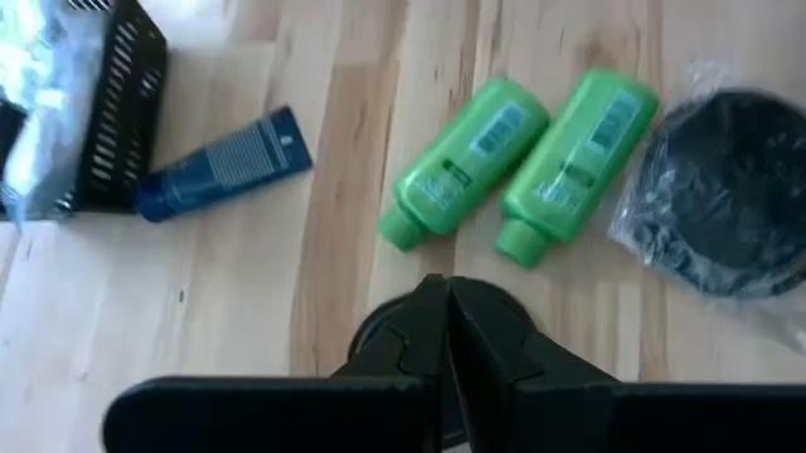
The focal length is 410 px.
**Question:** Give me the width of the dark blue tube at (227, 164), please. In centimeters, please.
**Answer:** 3.5 cm

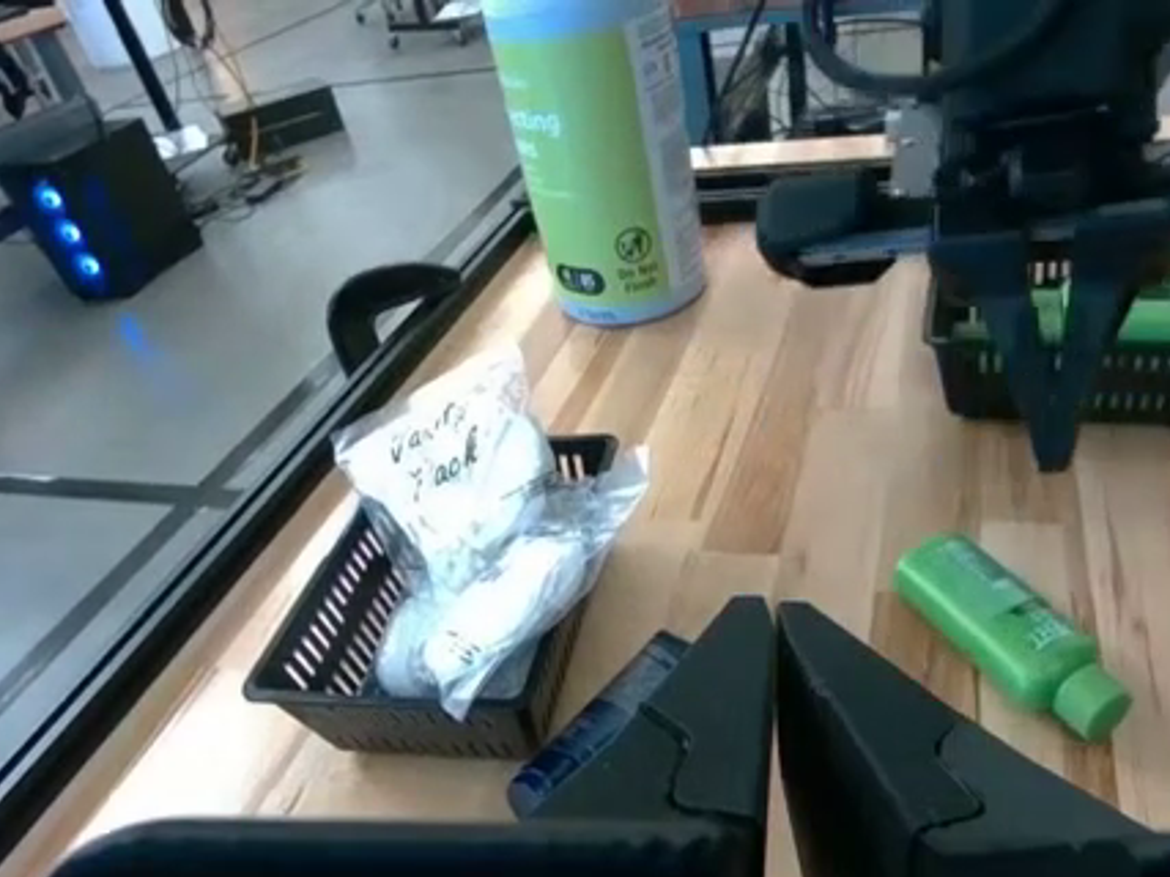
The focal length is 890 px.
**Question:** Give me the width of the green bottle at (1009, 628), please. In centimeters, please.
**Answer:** 3.9 cm

